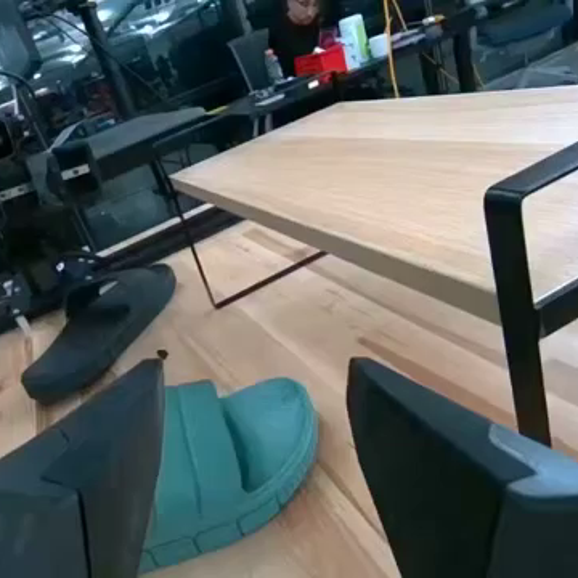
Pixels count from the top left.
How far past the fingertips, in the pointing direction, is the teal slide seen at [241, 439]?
about 17.0 centimeters
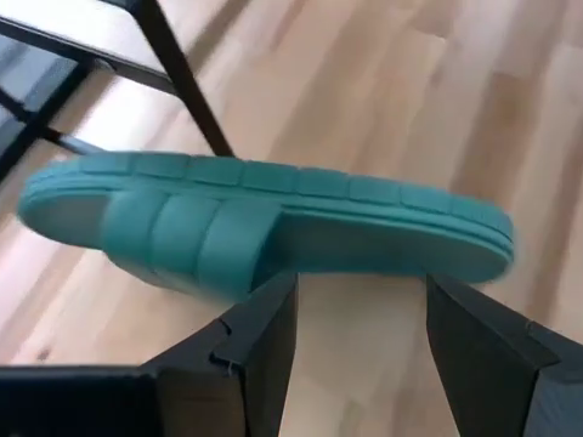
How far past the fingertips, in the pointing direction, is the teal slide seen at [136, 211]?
about 6.9 centimeters
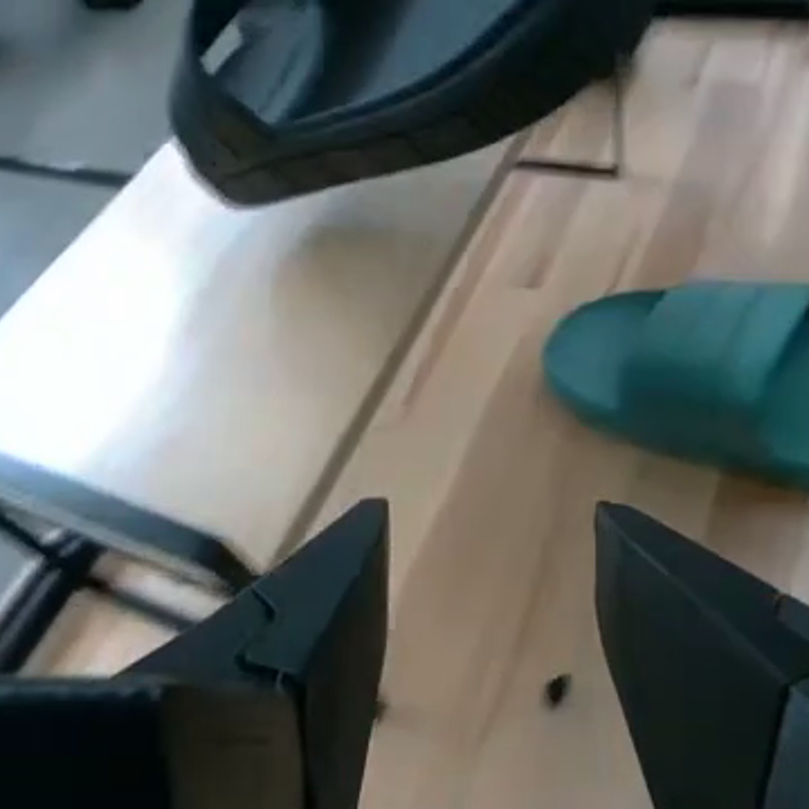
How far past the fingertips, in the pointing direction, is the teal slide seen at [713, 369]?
about 25.1 centimeters
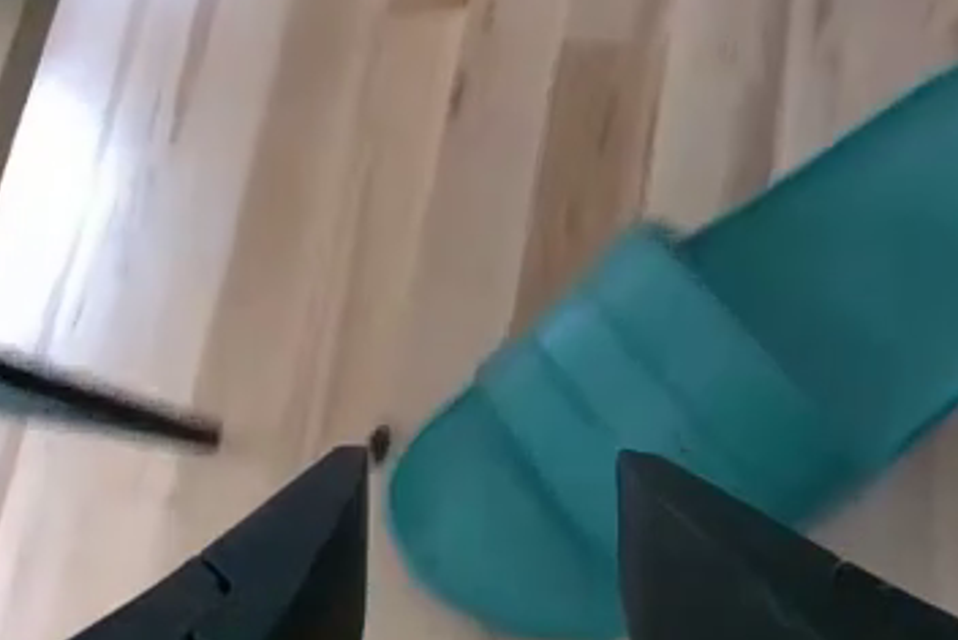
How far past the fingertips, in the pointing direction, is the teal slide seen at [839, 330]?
about 17.1 centimeters
